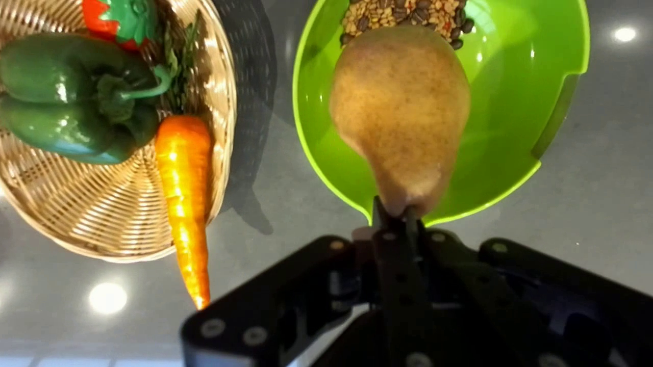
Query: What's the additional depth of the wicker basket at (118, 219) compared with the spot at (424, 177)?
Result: 0.165 meters.
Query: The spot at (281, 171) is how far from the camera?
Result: 0.341 meters.
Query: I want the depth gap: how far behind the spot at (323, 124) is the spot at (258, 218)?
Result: 0.083 meters.
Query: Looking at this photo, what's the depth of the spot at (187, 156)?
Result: 0.256 meters.
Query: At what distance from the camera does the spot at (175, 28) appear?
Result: 0.262 meters.
